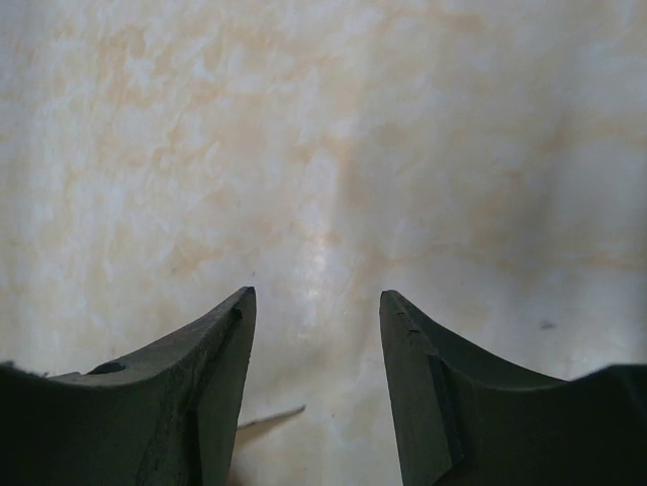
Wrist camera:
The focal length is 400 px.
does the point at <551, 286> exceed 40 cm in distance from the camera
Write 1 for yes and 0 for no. 0
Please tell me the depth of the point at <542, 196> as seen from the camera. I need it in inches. approximately 7.2 in
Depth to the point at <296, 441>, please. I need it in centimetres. approximately 26.5 cm
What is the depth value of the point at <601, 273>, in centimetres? approximately 17.2 cm
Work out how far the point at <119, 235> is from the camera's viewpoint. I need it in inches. approximately 14.3 in
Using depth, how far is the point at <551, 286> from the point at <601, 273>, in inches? approximately 0.8 in
